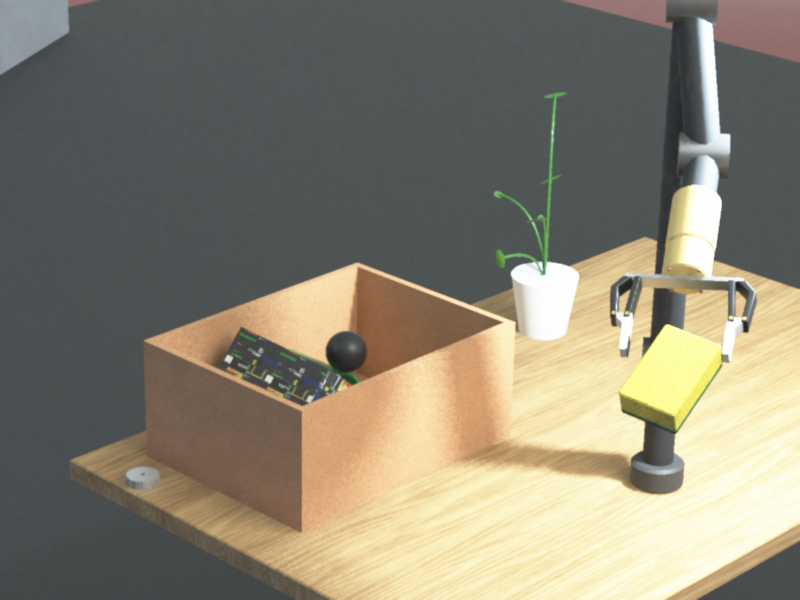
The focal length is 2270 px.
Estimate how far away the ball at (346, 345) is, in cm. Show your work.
Physical size ≈ 5.5 cm
Opposite edges: (346, 331), (346, 372)
Apparent size = 372 - 331 = 41 px
Depth = focal length × physical size / apparent size = 2270 × 5.5 / 41 = 304.5 cm
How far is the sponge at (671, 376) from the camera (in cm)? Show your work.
Physical size ≈ 11.3 cm
Opposite edges: (642, 420), (698, 337)
Apparent size = √((698 - 642)² + (420 - 337)²) = 100 px
Depth = focal length × physical size / apparent size = 2270 × 11.3 / 100 = 256.5 cm
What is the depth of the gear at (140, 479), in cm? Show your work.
Physical size ≈ 4.3 cm
Opposite edges: (126, 479), (159, 479)
Apparent size = 159 - 126 = 33 px
Depth = focal length × physical size / apparent size = 2270 × 4.3 / 33 = 295.8 cm
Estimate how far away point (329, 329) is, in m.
3.240
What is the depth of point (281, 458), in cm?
285.5
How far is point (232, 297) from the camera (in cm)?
584.9
